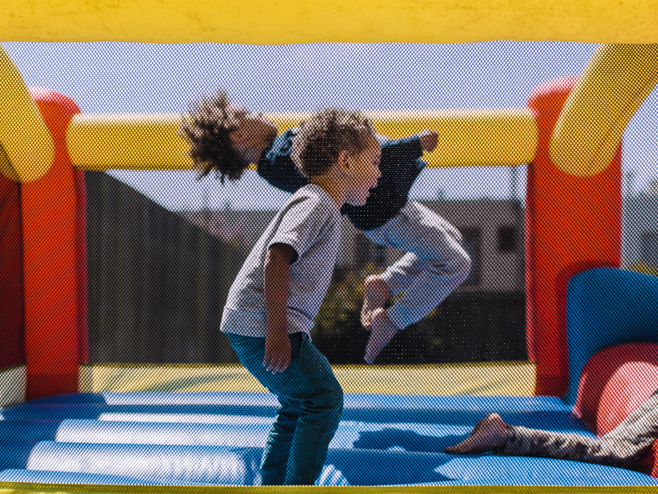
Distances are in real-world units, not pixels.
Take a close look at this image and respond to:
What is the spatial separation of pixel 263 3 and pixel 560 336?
1838 millimetres

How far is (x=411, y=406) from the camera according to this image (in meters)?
2.33

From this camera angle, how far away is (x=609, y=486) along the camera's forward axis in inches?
46.0

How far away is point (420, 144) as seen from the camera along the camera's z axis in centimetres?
177

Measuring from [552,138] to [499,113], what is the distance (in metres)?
0.22

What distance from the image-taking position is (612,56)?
1627 millimetres

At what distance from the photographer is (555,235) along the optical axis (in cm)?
242

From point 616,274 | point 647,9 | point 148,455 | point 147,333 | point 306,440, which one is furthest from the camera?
point 147,333

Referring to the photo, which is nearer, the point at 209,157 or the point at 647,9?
the point at 647,9

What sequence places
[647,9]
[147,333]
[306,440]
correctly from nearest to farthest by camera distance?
[647,9], [306,440], [147,333]

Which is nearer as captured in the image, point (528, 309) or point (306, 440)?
point (306, 440)

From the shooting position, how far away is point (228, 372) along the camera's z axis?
261 centimetres

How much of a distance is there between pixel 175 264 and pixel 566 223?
5.05 feet

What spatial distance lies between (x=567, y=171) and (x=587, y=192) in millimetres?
112

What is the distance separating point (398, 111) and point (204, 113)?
722 mm

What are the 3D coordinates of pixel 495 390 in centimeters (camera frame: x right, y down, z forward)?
(63, 54, 239)

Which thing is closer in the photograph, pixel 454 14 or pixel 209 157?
pixel 454 14

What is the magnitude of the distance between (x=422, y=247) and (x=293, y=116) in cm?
53

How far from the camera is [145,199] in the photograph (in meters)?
2.24

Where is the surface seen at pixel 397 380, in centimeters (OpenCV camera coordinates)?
(26, 50, 240)

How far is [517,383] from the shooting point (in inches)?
93.2

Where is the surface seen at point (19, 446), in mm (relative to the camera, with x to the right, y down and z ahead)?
(-837, 539, 1722)

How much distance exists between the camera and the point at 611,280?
2.10 metres
